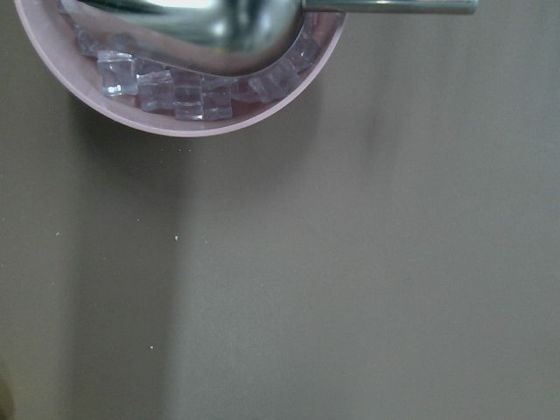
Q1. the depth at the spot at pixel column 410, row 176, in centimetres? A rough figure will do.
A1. The spot at pixel column 410, row 176 sits about 35 cm away.

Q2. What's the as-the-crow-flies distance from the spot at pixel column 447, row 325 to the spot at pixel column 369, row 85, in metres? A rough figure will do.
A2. That's roughly 0.22 m.

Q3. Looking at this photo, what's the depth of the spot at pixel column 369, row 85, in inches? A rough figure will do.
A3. It's 13 in away.

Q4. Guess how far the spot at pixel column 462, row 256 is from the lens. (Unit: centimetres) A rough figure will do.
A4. Around 36 cm.

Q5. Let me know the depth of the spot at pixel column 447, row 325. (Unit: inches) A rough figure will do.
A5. About 14 in.

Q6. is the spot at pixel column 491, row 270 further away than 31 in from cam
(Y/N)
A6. N

